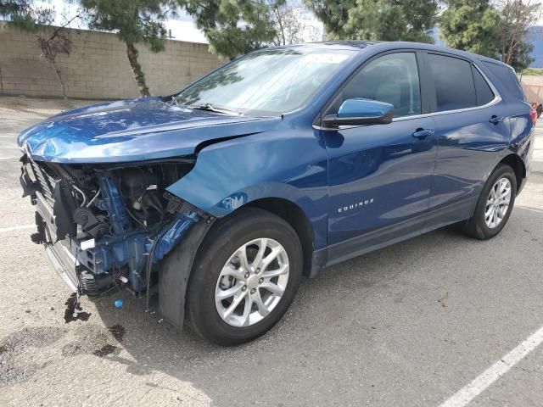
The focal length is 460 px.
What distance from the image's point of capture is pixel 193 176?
2.39m

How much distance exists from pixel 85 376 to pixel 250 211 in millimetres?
1290

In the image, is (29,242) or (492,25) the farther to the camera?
(492,25)

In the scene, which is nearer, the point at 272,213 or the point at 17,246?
the point at 272,213

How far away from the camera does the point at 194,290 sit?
8.29 ft

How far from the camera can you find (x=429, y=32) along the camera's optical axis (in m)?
23.8

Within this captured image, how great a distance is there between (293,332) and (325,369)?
41cm

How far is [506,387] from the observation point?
101 inches

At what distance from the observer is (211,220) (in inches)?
97.3

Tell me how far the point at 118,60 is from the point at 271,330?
20.0 m

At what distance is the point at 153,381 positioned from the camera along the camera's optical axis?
2.49 m

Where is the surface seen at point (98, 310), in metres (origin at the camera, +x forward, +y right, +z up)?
(3.16, -1.19, -0.74)

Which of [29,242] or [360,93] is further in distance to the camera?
[29,242]

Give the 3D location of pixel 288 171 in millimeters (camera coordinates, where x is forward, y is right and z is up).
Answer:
(2734, 99, 190)

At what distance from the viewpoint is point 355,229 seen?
326 cm

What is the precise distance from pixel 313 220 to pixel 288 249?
0.86ft

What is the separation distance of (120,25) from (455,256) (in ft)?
43.8

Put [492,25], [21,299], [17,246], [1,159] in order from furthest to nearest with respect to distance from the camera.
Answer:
[492,25] → [1,159] → [17,246] → [21,299]

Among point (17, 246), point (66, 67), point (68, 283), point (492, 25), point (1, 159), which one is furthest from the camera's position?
point (492, 25)

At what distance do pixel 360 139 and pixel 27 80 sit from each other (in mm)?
19040

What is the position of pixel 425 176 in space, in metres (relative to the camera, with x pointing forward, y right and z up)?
(3.66, 1.23, 0.21)

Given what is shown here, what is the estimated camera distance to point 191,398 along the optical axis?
2.38 metres

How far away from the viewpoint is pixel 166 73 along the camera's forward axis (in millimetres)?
22156
